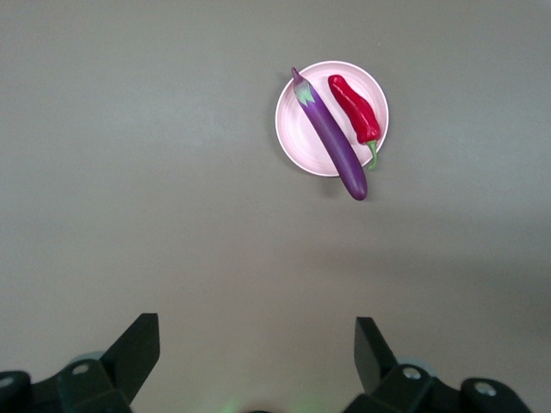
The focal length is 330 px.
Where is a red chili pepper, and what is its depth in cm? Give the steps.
Position in the image: (356, 107)
Edge pixels: (339, 75), (376, 151)
Apparent size = √((376 − 339)² + (151 − 75)²) = 85 px
Real size ≈ 14.7 cm
Depth = focal length × real size ÷ apparent size = 330 × 14.7 ÷ 85 = 57.1 cm
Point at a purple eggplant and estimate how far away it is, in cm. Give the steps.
Position in the image: (333, 139)
Edge pixels: (293, 68), (365, 197)
Apparent size = √((365 − 293)² + (197 − 68)²) = 148 px
Real size ≈ 25.1 cm
Depth = focal length × real size ÷ apparent size = 330 × 25.1 ÷ 148 = 56.0 cm
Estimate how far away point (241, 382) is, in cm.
69.1
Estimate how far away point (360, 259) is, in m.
0.645
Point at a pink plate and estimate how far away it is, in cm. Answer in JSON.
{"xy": [301, 144], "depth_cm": 61.5}
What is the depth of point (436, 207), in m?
0.625
